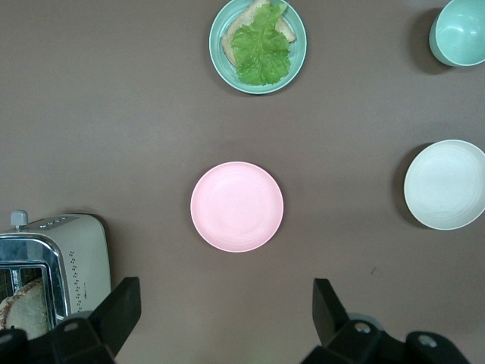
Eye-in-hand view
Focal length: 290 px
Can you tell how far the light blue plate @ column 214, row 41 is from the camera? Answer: about 23 in
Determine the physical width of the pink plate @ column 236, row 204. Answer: about 8 in
